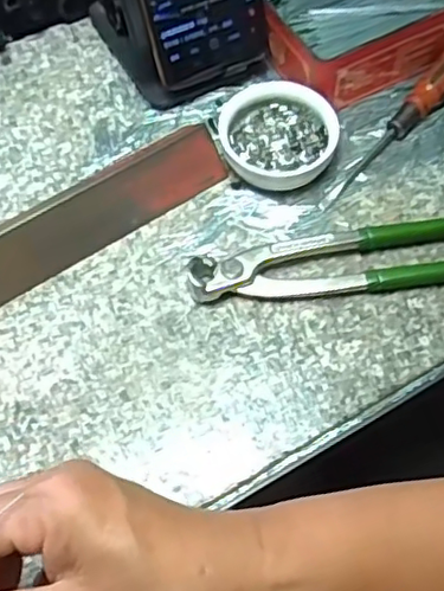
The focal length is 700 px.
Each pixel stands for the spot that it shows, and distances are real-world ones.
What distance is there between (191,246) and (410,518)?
22.6 cm

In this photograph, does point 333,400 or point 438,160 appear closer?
point 333,400

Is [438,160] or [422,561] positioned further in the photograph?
[438,160]

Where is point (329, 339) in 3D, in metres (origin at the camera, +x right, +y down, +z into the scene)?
(0.062, 0.026, 0.403)

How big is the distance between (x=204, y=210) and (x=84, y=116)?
0.112m

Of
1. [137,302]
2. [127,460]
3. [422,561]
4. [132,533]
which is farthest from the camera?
[137,302]

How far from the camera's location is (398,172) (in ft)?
1.508

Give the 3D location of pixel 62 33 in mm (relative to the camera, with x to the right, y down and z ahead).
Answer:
(-114, -186, 532)

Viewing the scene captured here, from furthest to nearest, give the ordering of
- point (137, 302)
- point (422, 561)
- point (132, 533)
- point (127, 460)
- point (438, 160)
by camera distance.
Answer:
point (438, 160) > point (137, 302) > point (127, 460) > point (422, 561) > point (132, 533)

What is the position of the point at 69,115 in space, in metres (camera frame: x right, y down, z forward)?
(-0.102, -0.120, 0.493)

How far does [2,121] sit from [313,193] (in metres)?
0.214

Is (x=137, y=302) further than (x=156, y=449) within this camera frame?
Yes

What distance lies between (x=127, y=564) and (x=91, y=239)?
0.237 metres

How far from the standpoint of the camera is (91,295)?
42.2cm

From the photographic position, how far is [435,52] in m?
0.487

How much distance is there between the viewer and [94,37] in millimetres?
530

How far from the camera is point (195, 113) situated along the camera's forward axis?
0.487 meters

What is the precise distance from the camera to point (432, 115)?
0.475m

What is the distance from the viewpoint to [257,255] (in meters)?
0.415

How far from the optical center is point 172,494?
14.25 inches

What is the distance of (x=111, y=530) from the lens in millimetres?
241

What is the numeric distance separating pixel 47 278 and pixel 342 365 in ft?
0.599

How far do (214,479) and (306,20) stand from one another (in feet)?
1.002
